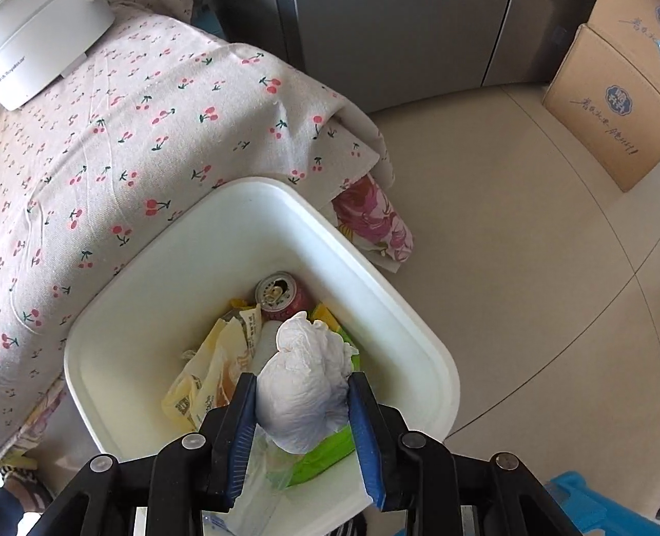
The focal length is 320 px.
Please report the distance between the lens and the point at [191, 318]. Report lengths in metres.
Depth: 0.298 meters.
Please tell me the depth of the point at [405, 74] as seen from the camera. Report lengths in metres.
I'd estimate 0.459 meters.
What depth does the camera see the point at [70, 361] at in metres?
0.171 meters, roughly.
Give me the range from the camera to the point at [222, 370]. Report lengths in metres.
Somewhere near 0.274 meters.
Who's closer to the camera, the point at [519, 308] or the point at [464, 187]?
The point at [519, 308], it seems.
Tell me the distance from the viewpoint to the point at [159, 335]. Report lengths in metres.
It's roughly 0.270 meters from the lens.
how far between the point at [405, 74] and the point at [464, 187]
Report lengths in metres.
Roughly 0.222 meters in a straight line.
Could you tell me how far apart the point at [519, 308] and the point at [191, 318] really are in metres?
Approximately 0.474 meters.
